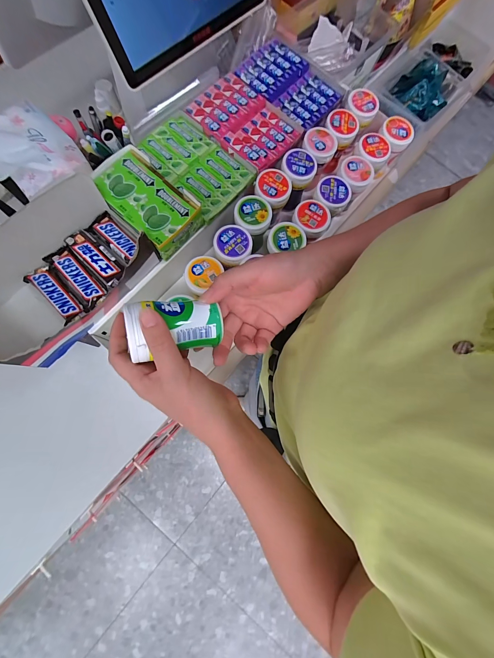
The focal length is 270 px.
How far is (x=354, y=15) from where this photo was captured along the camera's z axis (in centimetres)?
53.3

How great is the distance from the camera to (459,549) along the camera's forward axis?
10.7cm

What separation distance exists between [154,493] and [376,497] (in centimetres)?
124.2

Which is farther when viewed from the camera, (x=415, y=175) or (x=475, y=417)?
(x=415, y=175)

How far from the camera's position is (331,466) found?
0.532ft

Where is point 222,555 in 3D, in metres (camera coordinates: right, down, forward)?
(-0.101, 0.926, 1.107)

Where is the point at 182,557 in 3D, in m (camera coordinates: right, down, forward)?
(-0.260, 0.914, 1.087)

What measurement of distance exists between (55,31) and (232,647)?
5.736ft

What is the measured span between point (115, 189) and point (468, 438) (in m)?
0.426

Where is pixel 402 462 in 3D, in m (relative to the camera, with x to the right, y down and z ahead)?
(0.076, 0.065, 0.132)

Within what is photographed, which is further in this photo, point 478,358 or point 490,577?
point 478,358

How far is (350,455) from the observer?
0.154m

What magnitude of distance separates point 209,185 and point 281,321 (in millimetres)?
245

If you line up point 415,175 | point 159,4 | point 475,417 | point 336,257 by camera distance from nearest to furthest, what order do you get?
point 475,417 → point 336,257 → point 159,4 → point 415,175

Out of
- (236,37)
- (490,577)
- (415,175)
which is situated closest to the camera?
(490,577)

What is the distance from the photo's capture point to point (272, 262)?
256mm

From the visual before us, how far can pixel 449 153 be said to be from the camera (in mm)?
1639

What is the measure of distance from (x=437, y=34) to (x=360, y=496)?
1.166 meters

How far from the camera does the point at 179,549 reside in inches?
42.97

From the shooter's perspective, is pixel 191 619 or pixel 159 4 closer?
pixel 159 4

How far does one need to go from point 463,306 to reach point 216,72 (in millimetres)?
499

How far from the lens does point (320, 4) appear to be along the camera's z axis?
51.7 centimetres

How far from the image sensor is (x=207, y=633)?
102.9 centimetres
